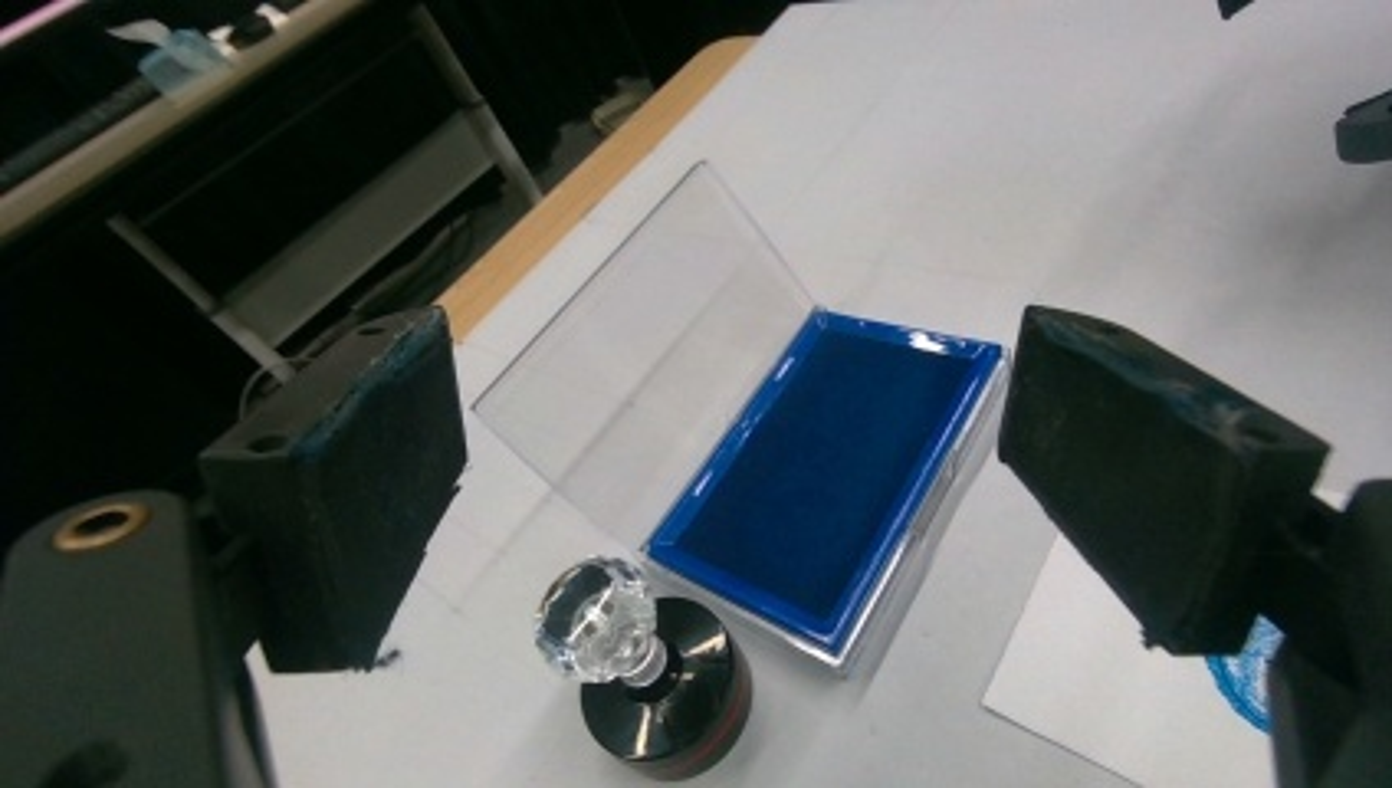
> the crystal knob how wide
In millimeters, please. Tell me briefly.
Approximately 32 mm.
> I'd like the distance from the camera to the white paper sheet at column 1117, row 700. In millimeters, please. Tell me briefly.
Roughly 193 mm.
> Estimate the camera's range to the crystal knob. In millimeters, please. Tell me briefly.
Its depth is about 186 mm.
